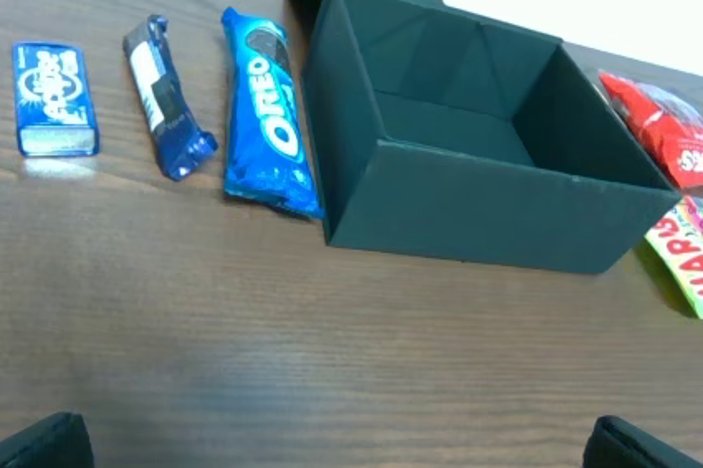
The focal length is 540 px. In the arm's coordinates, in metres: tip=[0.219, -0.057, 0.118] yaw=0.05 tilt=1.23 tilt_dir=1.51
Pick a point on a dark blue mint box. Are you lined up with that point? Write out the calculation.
Dark blue mint box: at (55, 105)
Going straight down, the gripper lands: below the picture
Offset right in the picture ≈ -0.124 m
Offset up in the picture ≈ 0.215 m
Picture right, in the arm's axes = (cos(yaw), sin(yaw)) = (cos(0.05), sin(0.05)) = (0.999, 0.050)
Picture up, in the arm's axes = (-sin(yaw), cos(yaw)) = (-0.050, 0.999)
Move = offset right · picture right + offset up · picture up = -0.124 · (0.999, 0.050) + 0.215 · (-0.050, 0.999) = (-0.135, 0.209) m
Target = tip + move = (0.219, -0.057) + (-0.135, 0.209) = (0.084, 0.152) m
Length of the move = √((-0.135)² + 0.209²) = 0.249 m
Lined up (within 0.02 m)? 0.249 ≥ 0.02, so no
